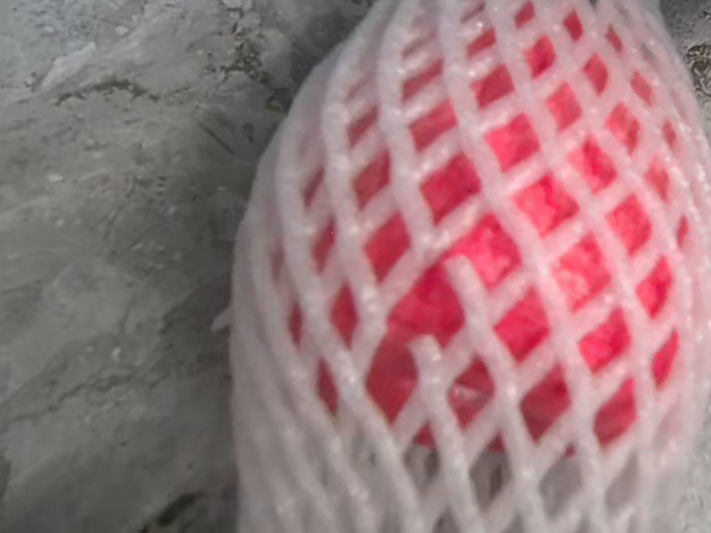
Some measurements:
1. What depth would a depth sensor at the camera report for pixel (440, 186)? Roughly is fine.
Around 105 millimetres.
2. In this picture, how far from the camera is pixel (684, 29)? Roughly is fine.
Estimated at 204 millimetres.
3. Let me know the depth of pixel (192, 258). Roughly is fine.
Maybe 160 millimetres.
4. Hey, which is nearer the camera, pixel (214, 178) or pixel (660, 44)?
That's pixel (660, 44).
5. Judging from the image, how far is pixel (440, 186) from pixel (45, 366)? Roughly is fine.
Roughly 86 millimetres.
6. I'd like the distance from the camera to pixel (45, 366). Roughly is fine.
About 151 millimetres.
